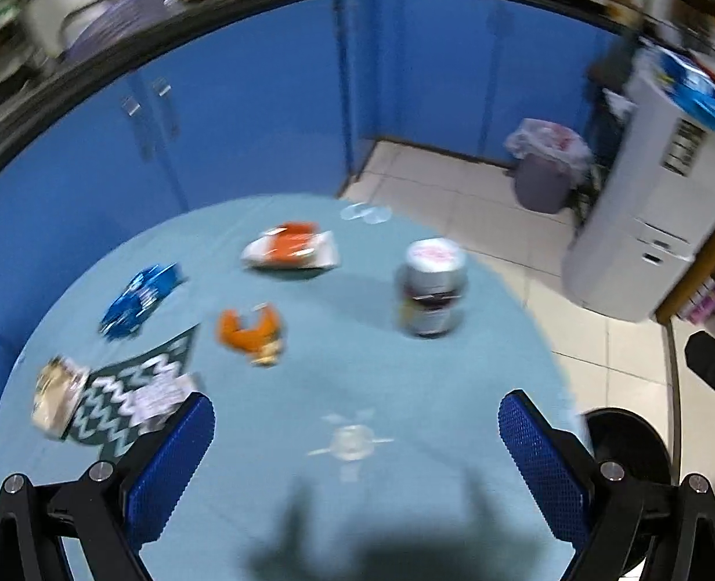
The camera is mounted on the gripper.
Query: How much distance lies between the spot at pixel x=318, y=71 and the spot at pixel x=617, y=262, point to point?
[A] 98.6 centimeters [B] 139.2 centimeters
Result: [A]
Query: between the spot at pixel x=246, y=131 and the spot at pixel x=515, y=106 which is further from camera
[A] the spot at pixel x=515, y=106 [B] the spot at pixel x=246, y=131
Result: [A]
Query: What distance is the spot at pixel x=617, y=262 from the camera at?
[A] 166.1 centimeters [B] 81.1 centimeters
Result: [B]
Query: In terms of distance to the camera, which is greater: the spot at pixel x=603, y=286 or the spot at pixel x=289, y=574?
[A] the spot at pixel x=289, y=574 [B] the spot at pixel x=603, y=286
Result: [B]
Query: From the spot at pixel x=246, y=131, how far is the spot at pixel x=219, y=164?
[A] 10.4 centimeters [B] 5.9 centimeters
Result: [A]
Query: depth of the spot at pixel x=318, y=71
[A] 19.0 centimeters [B] 40.2 centimeters [C] 85.2 centimeters [D] 9.0 centimeters
Result: [C]
